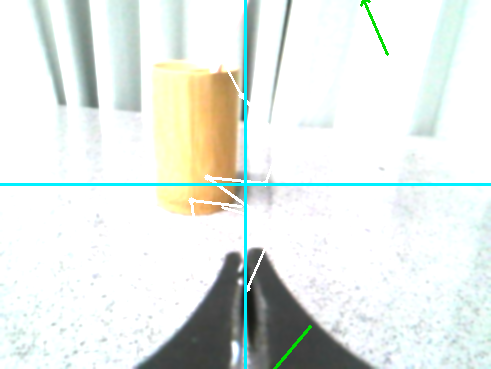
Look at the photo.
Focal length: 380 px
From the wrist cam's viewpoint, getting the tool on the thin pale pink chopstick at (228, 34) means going up.
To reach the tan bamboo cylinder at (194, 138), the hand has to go left.
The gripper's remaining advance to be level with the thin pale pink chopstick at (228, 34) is 28.5 centimeters.
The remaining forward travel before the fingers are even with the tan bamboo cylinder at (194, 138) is 21.0 centimeters.
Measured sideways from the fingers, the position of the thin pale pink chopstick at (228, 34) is 1.9 centimeters to the left.
